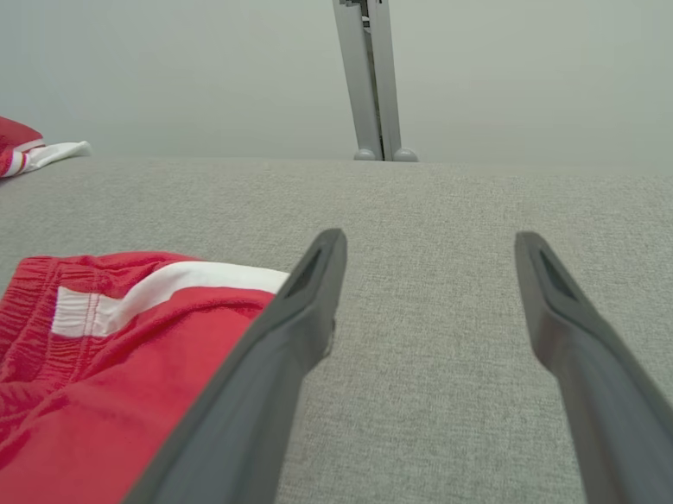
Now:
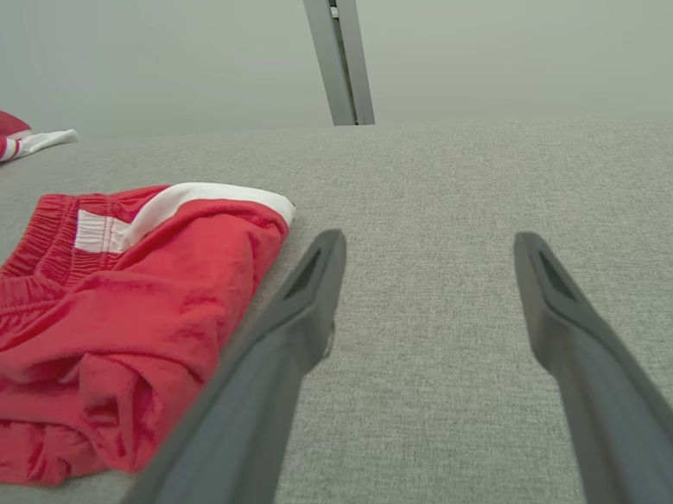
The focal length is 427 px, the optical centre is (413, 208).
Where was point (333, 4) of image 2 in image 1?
[366, 23]
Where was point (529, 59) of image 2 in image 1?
[572, 91]
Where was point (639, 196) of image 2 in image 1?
out of view
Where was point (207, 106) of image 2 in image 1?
[228, 118]
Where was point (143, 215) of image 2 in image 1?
[133, 296]
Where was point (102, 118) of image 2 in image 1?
[120, 123]
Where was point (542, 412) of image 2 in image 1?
out of view
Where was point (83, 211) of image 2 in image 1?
[64, 289]
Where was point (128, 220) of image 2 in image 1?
[117, 297]
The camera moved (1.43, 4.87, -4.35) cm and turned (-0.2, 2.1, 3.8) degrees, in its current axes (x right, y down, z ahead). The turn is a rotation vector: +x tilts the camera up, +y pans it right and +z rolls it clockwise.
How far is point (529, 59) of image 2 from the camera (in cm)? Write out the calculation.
Same point in image 1: (572, 91)
Lens distortion: small
Without the rotation = (572, 91) rotated by (0.2, -2.1, -3.8) degrees = (547, 81)
Disparity in y = 81 − 59 = 22 px
Pixels from centre = 81 − 208 = -127 px
Depth = (focal length × move down − pixels from centre × move ahead) ÷ disparity = (427 × 4.87 − (-127) × (-4.35)) ÷ 22 = (2079.49 − 552.45) ÷ 22 = 1527.04 ÷ 22 = 69.4 cm
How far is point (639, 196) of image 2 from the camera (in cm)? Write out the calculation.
Same point in image 1: out of view, so can't triangulate
Estimated depth ≈ 28.9 cm
